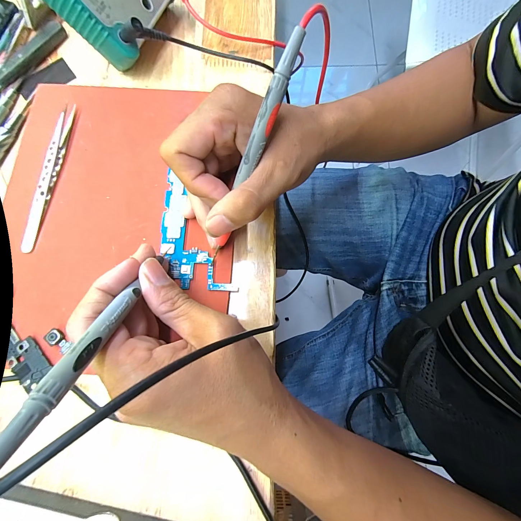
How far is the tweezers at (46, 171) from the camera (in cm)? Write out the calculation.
Edge pixels: (70, 106), (26, 253)
Actual size parallel to the image plane ≈ 12.7 cm
Size in the image = √((70 − 26)² + (253 − 106)²) = 153 px
Focal length ≈ 260 px
Distance = focal length × actual size ÷ size in the image = 260 × 12.7 ÷ 153 = 21.6 cm
